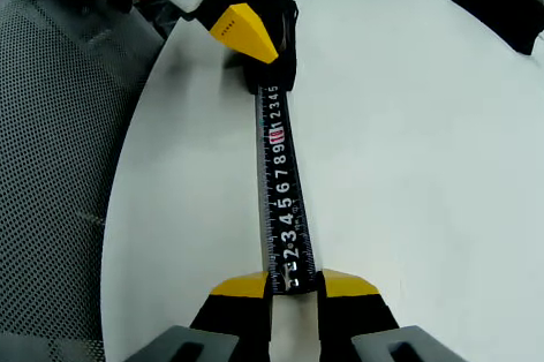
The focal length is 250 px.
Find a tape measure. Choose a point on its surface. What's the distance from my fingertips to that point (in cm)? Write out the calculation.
Where the fingertips would meet: pixel (294, 269), depth ≈ 12.5 cm
Tape measure: pixel (292, 269), depth ≈ 11.5 cm
Ahead = object depth - fingertip depth = 11.5 - 12.5 = -1.0 cm
Right of the fingertips ≈ -0.1 cm
Down from the fingertips ≈ -0.5 cm
Total distance = √(ahead² + right² + down²) = √((-1.0)² + (-0.1)² + (-0.5)²) = 1.1 cm
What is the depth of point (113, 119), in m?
0.204
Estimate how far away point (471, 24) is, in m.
0.306
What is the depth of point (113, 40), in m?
0.206
